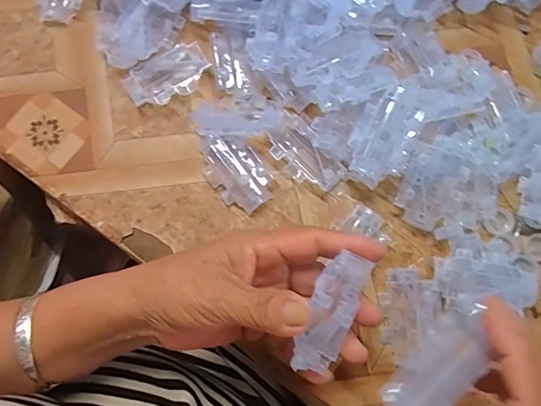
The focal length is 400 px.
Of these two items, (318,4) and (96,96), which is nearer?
(318,4)

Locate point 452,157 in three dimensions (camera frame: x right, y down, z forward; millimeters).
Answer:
(134, -33, 290)

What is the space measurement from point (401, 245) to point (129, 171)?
22.3 cm

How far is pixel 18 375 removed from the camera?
9.71 inches

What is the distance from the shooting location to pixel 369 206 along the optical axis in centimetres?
31.2

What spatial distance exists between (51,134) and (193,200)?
13.3 cm

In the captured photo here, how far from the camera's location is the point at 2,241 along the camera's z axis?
1.445 feet

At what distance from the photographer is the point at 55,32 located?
37.0cm

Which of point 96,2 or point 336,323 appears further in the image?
point 96,2

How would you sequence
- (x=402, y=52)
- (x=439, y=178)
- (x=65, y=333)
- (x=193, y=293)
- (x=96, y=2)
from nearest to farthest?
1. (x=193, y=293)
2. (x=65, y=333)
3. (x=439, y=178)
4. (x=402, y=52)
5. (x=96, y=2)

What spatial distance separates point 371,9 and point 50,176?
288 millimetres

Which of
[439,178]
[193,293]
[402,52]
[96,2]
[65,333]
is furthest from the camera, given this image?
[96,2]

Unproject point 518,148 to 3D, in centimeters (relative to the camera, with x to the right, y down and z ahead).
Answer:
(18.5, -4.0, 29.1)

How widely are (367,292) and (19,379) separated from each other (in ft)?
0.75

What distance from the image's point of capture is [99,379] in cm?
27.8

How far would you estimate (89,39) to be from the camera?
36.2 cm

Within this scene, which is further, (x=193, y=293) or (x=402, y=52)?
(x=402, y=52)

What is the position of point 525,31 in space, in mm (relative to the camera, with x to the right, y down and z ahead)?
(221, -148, 336)

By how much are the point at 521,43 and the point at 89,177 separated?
0.38 metres

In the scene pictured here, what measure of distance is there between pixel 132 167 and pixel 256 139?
4.02 inches

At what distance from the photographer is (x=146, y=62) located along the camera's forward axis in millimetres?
341

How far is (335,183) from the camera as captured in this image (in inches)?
12.52

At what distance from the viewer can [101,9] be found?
361mm
